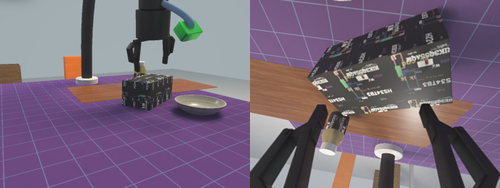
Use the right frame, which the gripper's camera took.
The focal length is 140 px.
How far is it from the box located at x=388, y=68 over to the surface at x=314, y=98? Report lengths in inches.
9 in
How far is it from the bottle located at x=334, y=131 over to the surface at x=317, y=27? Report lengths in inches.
7 in
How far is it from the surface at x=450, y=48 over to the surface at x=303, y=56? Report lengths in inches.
8 in
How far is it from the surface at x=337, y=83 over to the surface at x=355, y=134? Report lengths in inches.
11 in
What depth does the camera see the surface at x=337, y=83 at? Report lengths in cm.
16 cm
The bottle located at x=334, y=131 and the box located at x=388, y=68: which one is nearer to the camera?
The box
